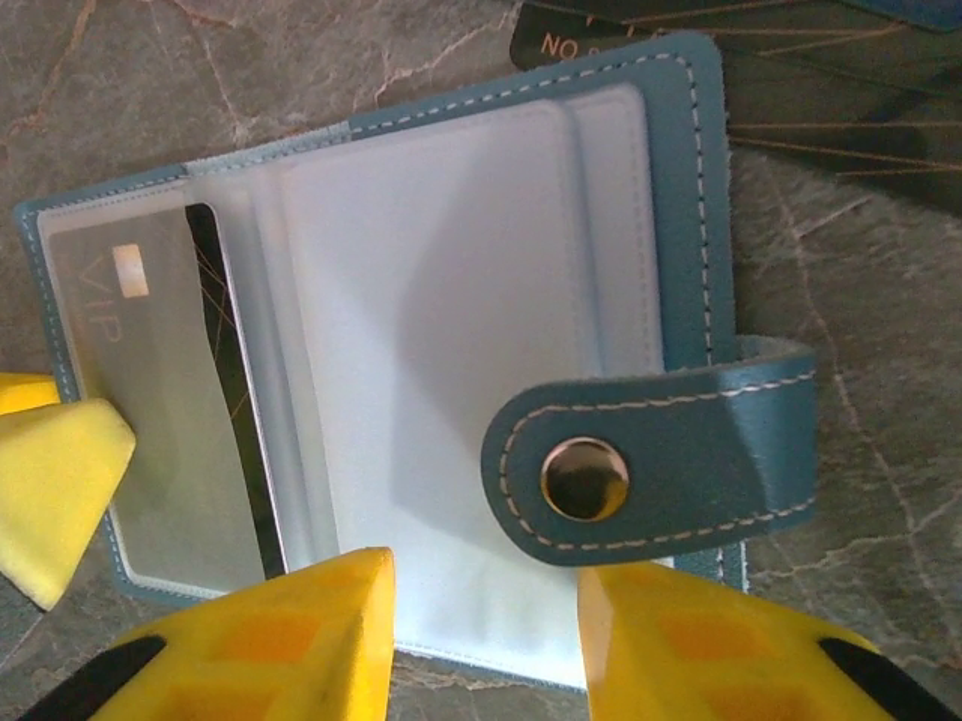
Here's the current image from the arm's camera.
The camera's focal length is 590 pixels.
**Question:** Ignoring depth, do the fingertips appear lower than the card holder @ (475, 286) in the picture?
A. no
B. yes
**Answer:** B

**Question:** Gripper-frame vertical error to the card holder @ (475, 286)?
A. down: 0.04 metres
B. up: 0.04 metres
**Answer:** B

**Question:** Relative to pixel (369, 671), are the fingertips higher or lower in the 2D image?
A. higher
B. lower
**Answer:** A

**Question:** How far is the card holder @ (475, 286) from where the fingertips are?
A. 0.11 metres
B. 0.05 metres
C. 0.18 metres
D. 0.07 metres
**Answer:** B

